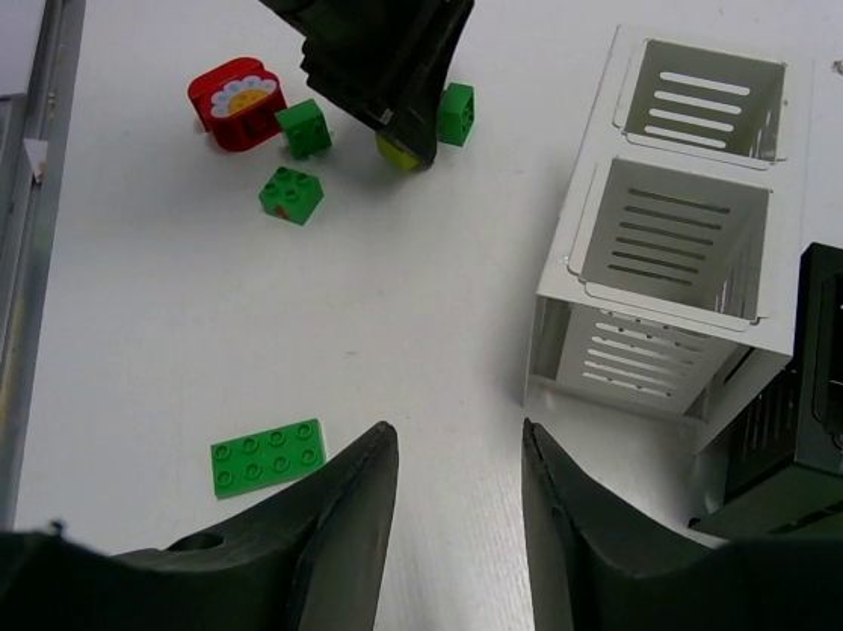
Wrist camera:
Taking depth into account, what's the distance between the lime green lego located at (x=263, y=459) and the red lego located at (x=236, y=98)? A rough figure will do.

The real-world distance between the lime green lego located at (x=263, y=459) and the red lego located at (x=236, y=98) is approximately 11 inches.

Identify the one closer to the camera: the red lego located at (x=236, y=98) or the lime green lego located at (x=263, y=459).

Between the red lego located at (x=236, y=98) and the lime green lego located at (x=263, y=459), the one closer to the camera is the lime green lego.

